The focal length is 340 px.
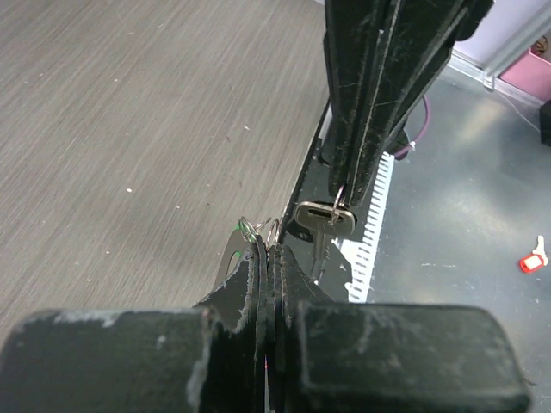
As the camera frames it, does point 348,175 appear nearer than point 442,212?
Yes

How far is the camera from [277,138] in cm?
49.9

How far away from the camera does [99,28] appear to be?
1.626 ft

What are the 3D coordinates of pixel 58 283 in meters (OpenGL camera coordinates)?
(-0.229, -0.079, -0.352)

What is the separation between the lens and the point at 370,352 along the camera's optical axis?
3.2cm

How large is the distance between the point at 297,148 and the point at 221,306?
441 millimetres

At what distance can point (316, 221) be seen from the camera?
138 mm

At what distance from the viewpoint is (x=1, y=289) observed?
1.106 ft

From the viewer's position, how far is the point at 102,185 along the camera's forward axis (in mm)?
405

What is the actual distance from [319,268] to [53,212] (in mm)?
320

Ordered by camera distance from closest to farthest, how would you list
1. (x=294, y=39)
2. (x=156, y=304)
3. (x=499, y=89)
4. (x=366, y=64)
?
(x=366, y=64)
(x=156, y=304)
(x=294, y=39)
(x=499, y=89)

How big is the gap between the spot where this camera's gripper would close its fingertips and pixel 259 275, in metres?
0.049

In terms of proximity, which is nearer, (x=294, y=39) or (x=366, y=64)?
(x=366, y=64)

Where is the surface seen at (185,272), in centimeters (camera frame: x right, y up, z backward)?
(-10.5, -7.4, -39.0)

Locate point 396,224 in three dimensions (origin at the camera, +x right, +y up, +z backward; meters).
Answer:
(0.175, -0.024, -0.491)

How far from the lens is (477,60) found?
0.699 m

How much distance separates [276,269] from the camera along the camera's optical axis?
10.5 cm

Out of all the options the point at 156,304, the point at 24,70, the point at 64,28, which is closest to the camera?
the point at 156,304

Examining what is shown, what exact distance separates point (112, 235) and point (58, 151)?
129mm

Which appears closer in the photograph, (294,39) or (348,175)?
(348,175)

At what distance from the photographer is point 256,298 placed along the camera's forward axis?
0.275ft

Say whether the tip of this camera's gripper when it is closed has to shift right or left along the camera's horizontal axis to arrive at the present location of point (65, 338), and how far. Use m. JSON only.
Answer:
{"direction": "left", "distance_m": 0.017}

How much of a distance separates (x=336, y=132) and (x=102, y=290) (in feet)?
1.118

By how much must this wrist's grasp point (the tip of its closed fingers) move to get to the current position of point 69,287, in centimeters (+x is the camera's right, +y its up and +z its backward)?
(-21.5, -6.6, -20.4)

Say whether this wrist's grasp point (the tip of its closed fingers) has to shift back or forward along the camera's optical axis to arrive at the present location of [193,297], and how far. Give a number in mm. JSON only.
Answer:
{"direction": "forward", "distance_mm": 232}

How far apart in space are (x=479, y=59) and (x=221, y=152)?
59.9cm

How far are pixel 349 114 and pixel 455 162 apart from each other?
54.6 cm
